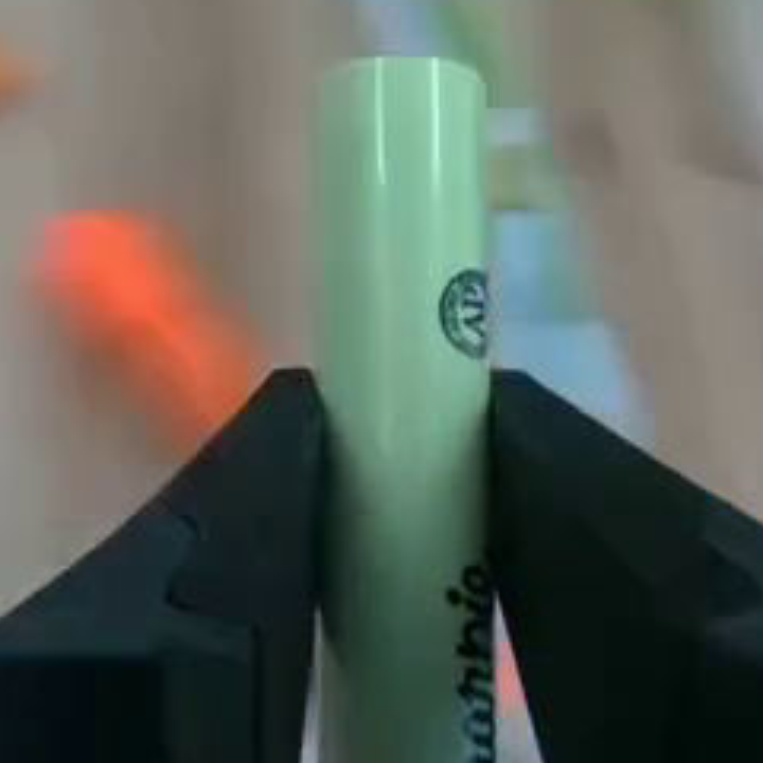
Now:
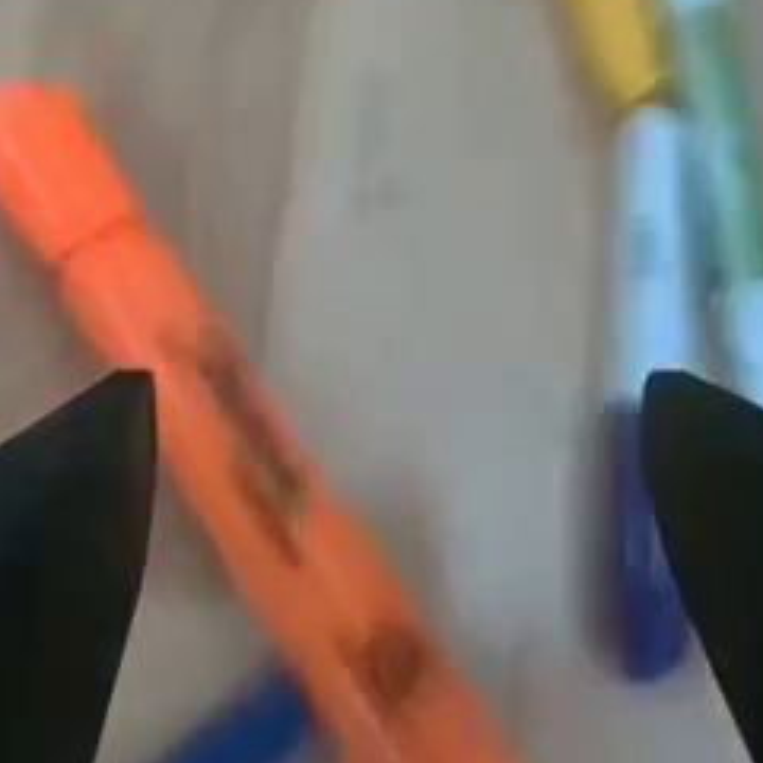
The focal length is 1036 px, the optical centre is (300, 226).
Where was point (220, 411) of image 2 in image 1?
hidden
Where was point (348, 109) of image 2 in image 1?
[294, 222]
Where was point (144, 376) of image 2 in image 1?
[293, 386]
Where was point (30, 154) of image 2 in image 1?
[104, 260]
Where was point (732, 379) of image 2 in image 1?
[570, 393]
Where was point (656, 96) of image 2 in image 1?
[506, 206]
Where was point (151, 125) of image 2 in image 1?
[158, 239]
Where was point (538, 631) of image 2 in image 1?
hidden
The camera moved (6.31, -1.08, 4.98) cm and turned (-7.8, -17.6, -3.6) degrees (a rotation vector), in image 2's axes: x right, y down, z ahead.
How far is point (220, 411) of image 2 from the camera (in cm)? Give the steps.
Match in image 1: hidden, so can't triangulate
Depth ≈ 13.8 cm
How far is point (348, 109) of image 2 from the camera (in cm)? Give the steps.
Match in image 1: (294, 222)
Lens distortion: small
Corrected for the turn = (294, 222) rotated by (7.8, 17.6, 3.6) degrees = (629, 85)
Parallax in x = 629 - 348 = 281 px
Pixels from centre = 629 - 300 = 329 px
Depth = (focal length * move right - pixels from centre * move ahead) / parallax = (1036 * 6.31 - 329 * 4.98) / 281 = (6537.16 - 1638.42) / 281 = 4898.74 / 281 = 17.4 cm
